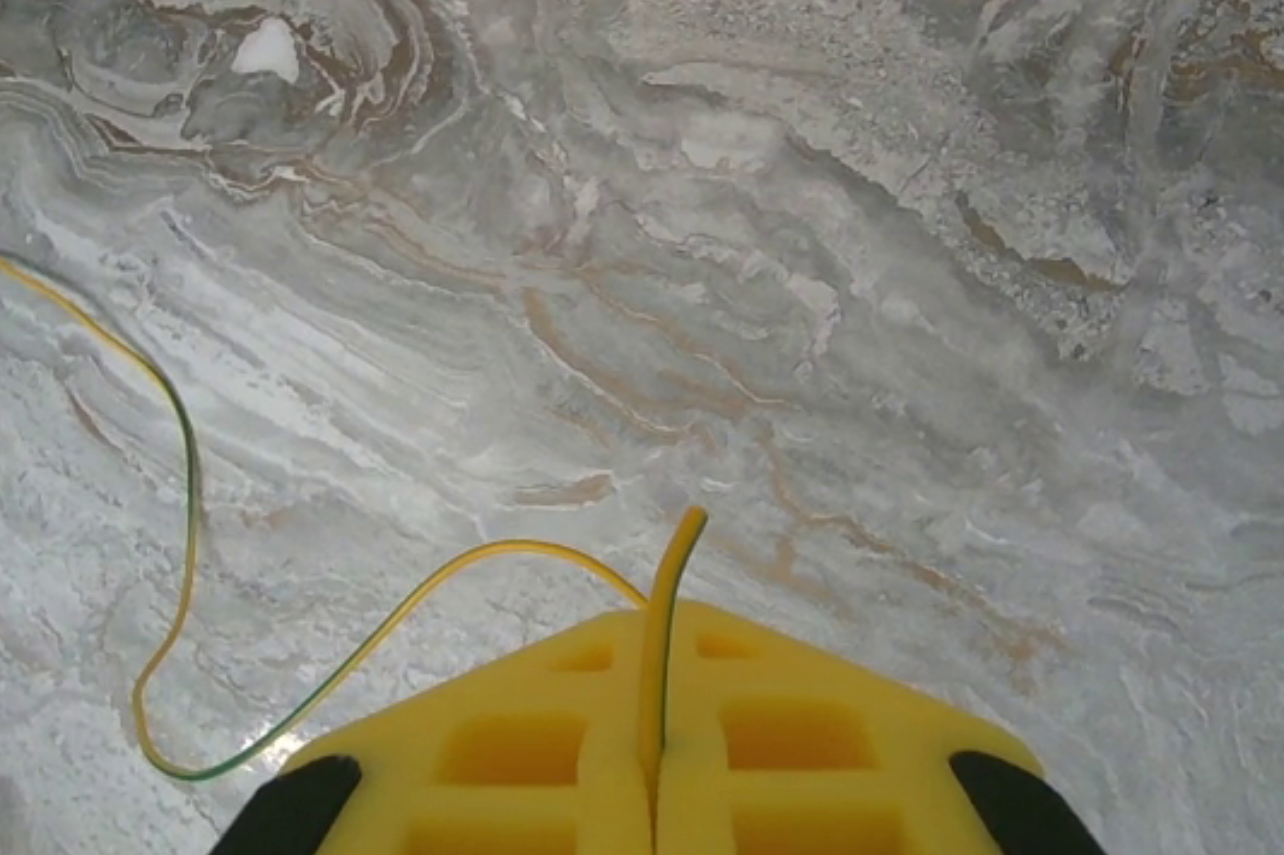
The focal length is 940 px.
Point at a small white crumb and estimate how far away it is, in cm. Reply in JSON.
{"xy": [266, 49], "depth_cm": 26.1}
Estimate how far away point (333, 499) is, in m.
0.234
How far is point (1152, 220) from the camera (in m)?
0.202
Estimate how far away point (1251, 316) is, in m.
0.195
